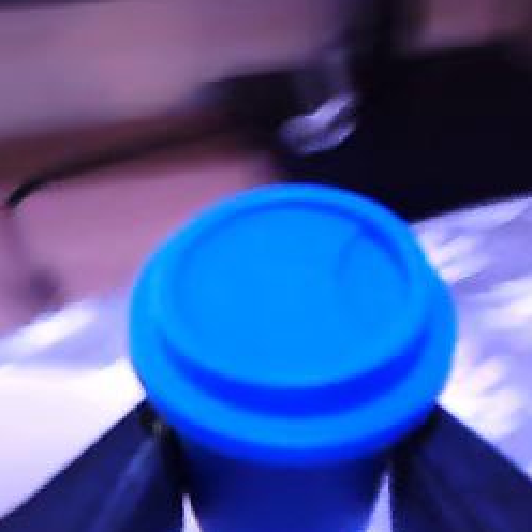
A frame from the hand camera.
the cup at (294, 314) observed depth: 10.2 cm.
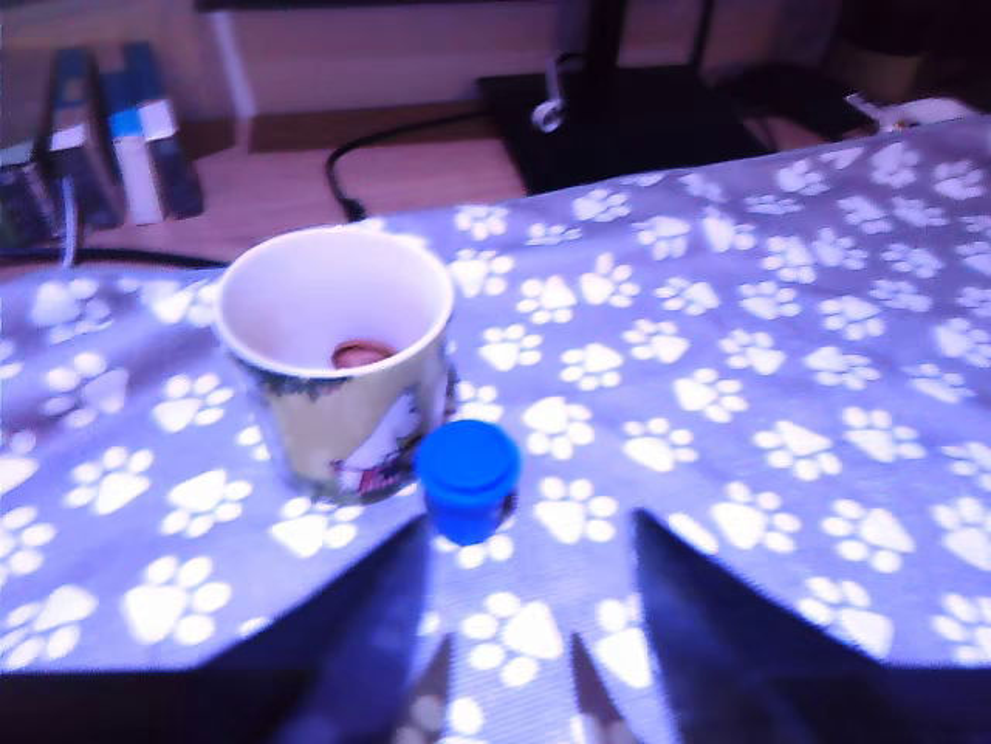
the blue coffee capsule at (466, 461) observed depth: 24.5 cm.
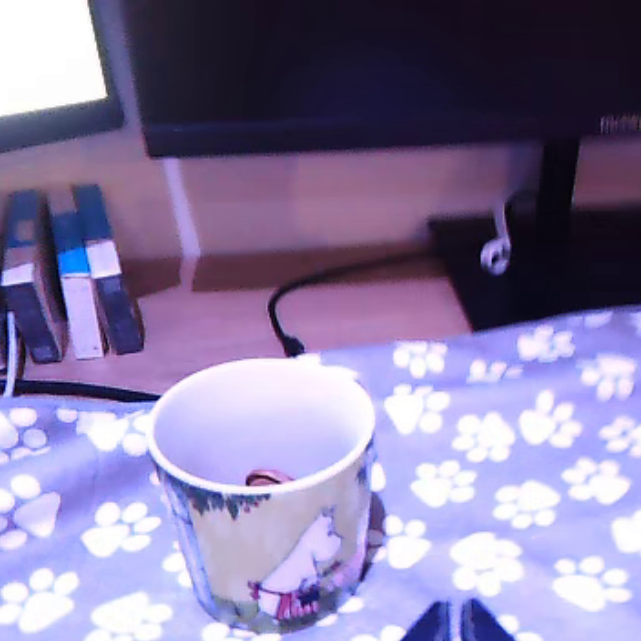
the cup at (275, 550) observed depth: 29.3 cm.
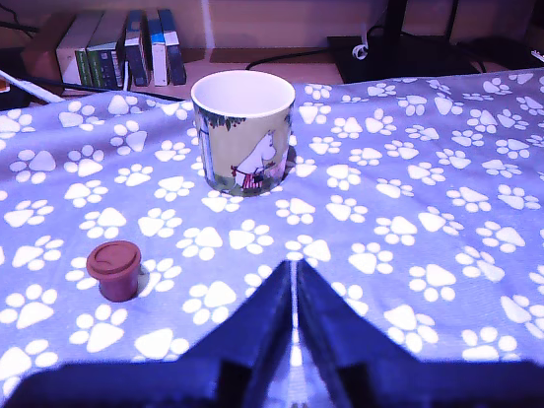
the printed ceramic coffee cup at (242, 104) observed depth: 35.3 cm.
